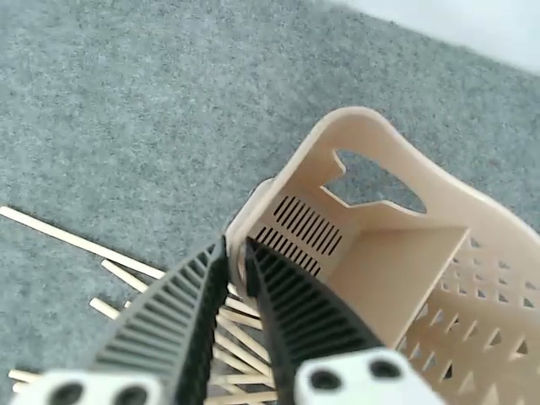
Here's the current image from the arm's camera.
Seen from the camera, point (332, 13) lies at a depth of 29.0 cm.
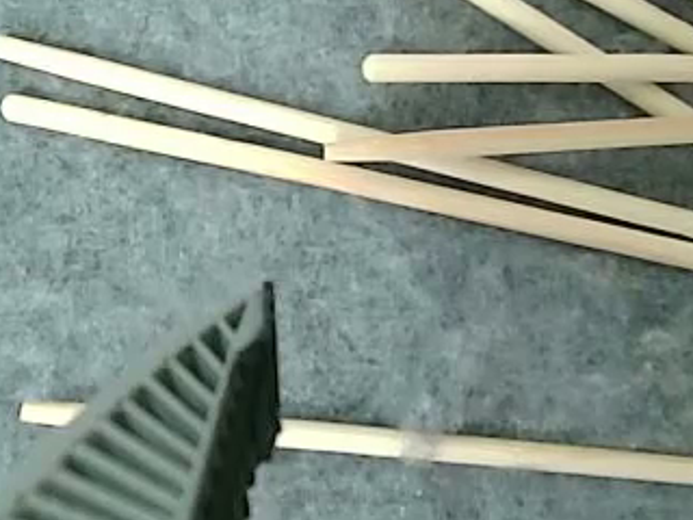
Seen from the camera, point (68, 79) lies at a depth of 18.2 cm.
